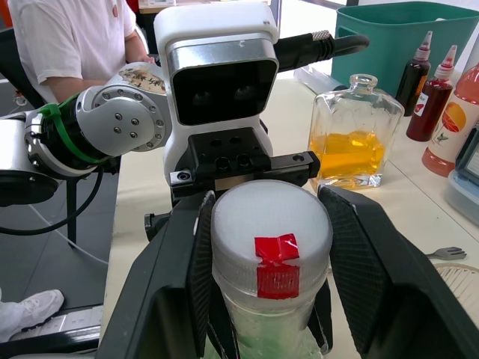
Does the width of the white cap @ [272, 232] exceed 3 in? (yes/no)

no

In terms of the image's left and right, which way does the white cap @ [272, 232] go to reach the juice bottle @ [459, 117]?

right

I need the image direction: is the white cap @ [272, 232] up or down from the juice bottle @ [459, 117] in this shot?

down

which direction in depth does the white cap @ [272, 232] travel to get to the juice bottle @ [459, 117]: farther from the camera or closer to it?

farther

